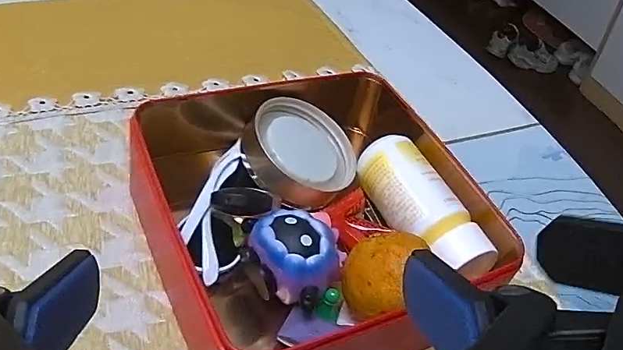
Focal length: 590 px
How wide must the gripper open to fit around the blue-purple toy? I need it in mm.

around 41mm

Work out how far the orange is from the camera's viewpoint. I need it in mm.

around 283mm

